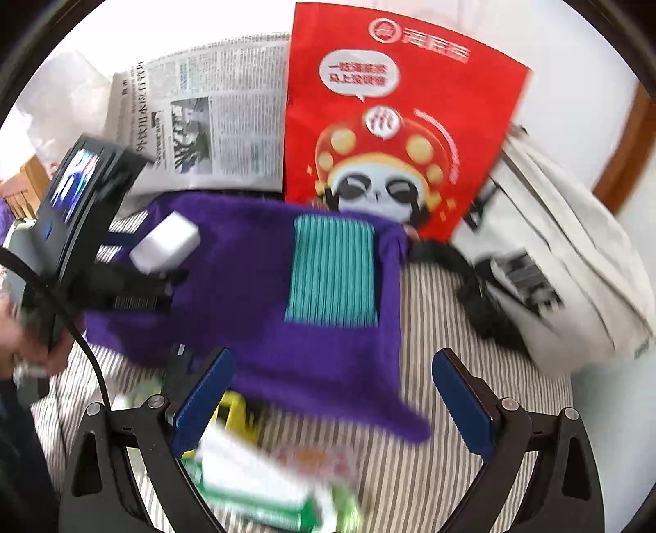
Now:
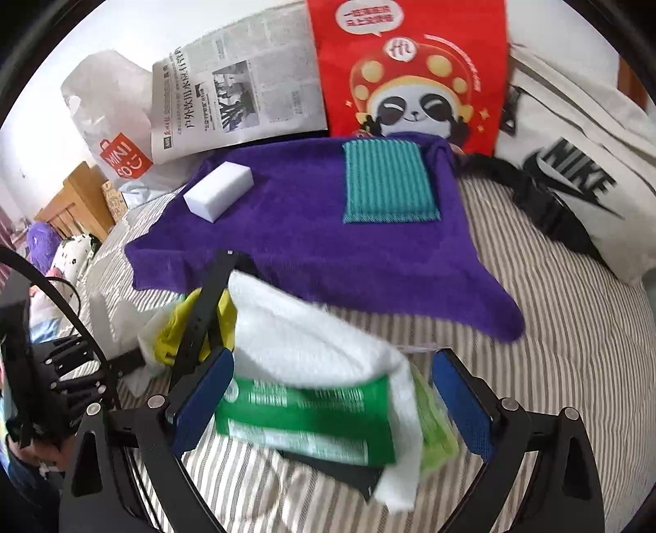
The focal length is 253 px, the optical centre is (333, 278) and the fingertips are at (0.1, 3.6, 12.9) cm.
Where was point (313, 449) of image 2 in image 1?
[262, 514]
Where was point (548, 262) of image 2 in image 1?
[473, 366]
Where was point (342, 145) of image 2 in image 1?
[295, 219]
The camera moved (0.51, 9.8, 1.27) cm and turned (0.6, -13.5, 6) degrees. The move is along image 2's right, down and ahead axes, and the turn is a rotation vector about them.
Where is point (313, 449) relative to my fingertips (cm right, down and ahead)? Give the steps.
Same point in image 1: (262, 514)
Lens distortion: too large to triangulate
Estimated depth ≈ 11.8 cm
Right of the camera ≈ -1.1 cm
Down from the camera ≈ 9.6 cm
From the fingertips = (right, down, depth) − fingertips = (-1.1, 9.6, 11.8) − (0.1, 3.6, 12.9) = (-1.2, 6.0, -1.1) cm
Between the fingers? no
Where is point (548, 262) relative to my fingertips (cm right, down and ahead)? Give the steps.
Same point in image 1: (473, 366)
Lens distortion: too large to triangulate
Estimated depth ≈ 18.5 cm
Right of the camera ≈ 21.7 cm
Down from the camera ≈ -1.6 cm
From the fingertips = (right, down, depth) − fingertips = (21.7, -1.6, 18.5) − (0.1, 3.6, 12.9) = (21.6, -5.2, 5.6) cm
Between the fingers? no
